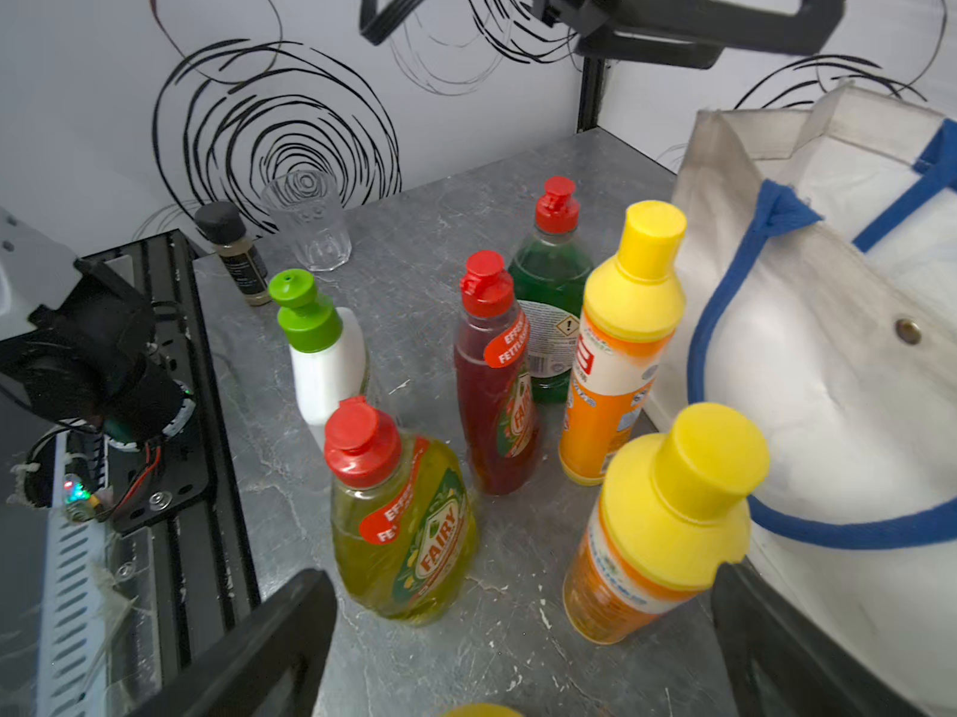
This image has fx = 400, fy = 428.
Measured at the fingertips, my distance to the orange dish soap bottle at (668, 526) is 60 mm.
